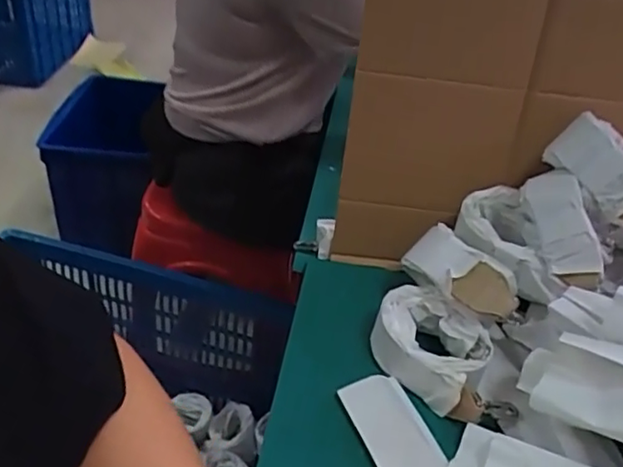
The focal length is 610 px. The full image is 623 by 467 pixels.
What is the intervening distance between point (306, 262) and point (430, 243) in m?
0.165

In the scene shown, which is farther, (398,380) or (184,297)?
(184,297)

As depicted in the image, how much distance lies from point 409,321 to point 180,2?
73.2cm

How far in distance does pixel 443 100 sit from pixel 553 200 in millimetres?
172

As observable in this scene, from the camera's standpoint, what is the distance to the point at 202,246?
1.136m

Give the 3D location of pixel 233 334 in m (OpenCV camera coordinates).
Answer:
(-0.146, 0.188, 1.132)

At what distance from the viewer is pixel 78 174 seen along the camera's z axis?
155.3cm

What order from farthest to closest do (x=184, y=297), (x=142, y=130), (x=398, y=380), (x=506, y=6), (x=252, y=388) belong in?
(x=142, y=130)
(x=252, y=388)
(x=184, y=297)
(x=398, y=380)
(x=506, y=6)

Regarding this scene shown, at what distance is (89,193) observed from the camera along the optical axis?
151.5cm

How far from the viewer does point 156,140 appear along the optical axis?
140.8 cm

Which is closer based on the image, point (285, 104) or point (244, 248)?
point (285, 104)

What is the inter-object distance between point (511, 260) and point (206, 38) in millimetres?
639

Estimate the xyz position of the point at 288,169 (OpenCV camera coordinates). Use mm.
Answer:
(-37, -103, 967)

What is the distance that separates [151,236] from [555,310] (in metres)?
0.840

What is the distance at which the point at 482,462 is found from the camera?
0.456 metres

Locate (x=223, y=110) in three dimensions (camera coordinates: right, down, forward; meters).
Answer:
(-0.135, -0.188, 0.931)

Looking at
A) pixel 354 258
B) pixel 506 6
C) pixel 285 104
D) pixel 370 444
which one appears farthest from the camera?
pixel 285 104

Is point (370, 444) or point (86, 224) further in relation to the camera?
point (86, 224)

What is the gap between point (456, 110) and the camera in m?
0.669

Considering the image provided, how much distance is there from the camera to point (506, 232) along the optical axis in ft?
1.988

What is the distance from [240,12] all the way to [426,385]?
2.057ft

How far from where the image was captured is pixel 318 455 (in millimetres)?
478

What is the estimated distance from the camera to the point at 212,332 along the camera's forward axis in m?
1.147
